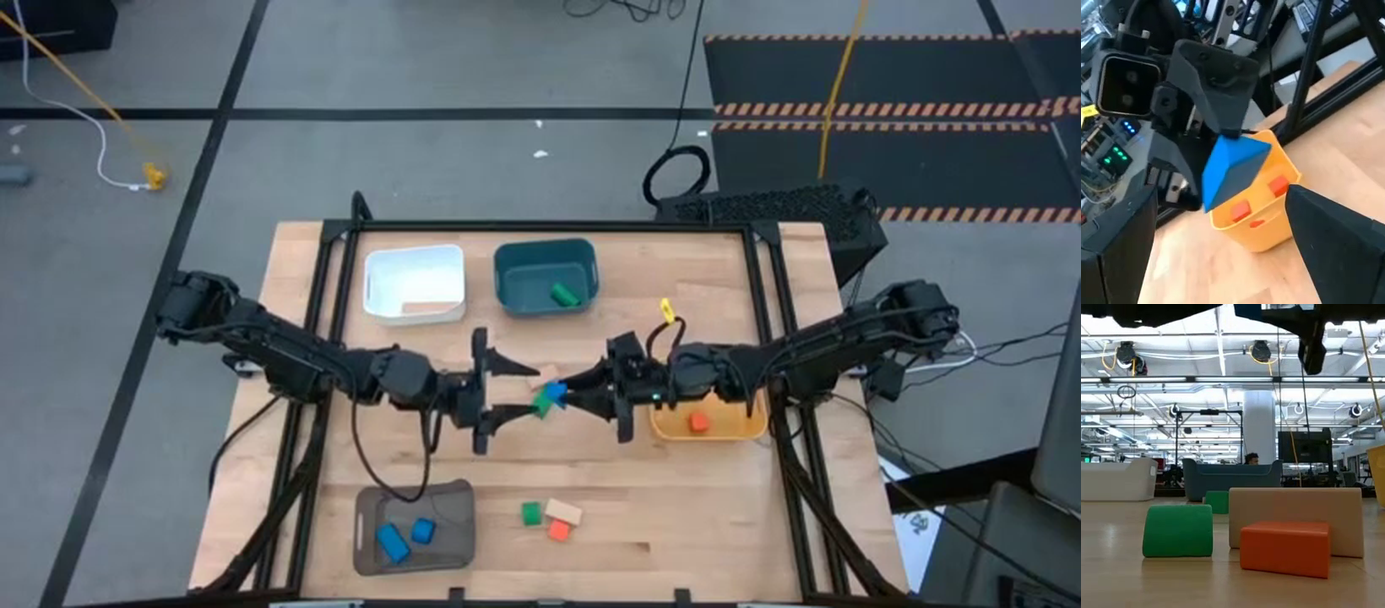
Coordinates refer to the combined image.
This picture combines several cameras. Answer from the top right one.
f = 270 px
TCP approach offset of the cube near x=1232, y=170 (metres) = 0.016
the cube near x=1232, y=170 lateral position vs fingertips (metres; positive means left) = -0.006
